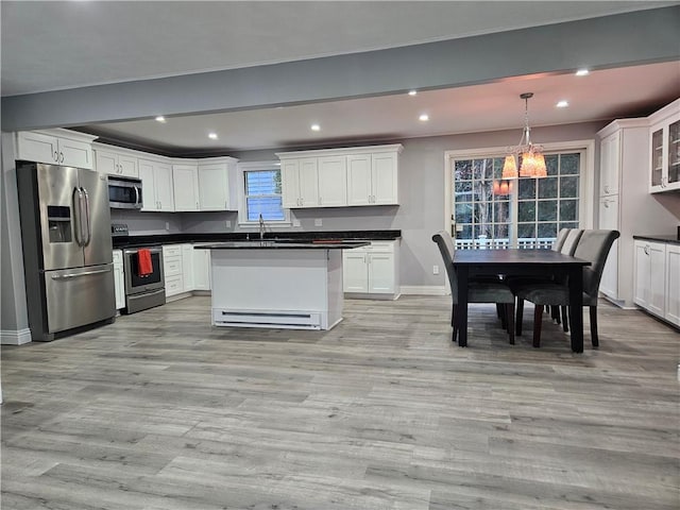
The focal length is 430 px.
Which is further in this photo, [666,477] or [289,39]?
[289,39]

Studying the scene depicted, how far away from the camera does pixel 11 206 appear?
13.3 ft

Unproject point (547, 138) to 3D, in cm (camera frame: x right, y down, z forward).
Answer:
(276, -155, 570)

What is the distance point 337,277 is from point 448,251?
1.28 metres

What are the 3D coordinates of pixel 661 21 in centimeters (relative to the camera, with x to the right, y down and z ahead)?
(185, -134, 246)

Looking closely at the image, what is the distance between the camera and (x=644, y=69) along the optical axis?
3529 mm

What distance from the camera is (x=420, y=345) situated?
374cm

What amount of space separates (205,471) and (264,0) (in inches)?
93.4

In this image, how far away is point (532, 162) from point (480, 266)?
3.63 ft

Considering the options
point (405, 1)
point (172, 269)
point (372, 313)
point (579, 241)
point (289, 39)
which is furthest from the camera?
point (172, 269)

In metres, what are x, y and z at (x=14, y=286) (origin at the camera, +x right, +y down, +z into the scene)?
(-3.10, 0.30, 4.08)

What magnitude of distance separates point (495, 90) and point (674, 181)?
80.4 inches

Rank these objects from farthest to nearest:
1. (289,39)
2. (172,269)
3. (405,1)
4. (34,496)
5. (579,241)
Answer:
1. (172,269)
2. (579,241)
3. (289,39)
4. (405,1)
5. (34,496)

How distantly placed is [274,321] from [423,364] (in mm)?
1819

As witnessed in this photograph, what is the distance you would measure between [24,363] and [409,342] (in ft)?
10.6

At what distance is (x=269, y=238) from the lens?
6895 millimetres

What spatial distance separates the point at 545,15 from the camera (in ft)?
8.23

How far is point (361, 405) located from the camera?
2557mm

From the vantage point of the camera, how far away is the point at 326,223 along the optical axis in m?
6.68

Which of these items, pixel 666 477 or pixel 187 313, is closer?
pixel 666 477

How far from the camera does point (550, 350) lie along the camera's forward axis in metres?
3.51

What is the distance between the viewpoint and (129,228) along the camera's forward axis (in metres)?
6.23

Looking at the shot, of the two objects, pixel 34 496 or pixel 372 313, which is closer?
pixel 34 496
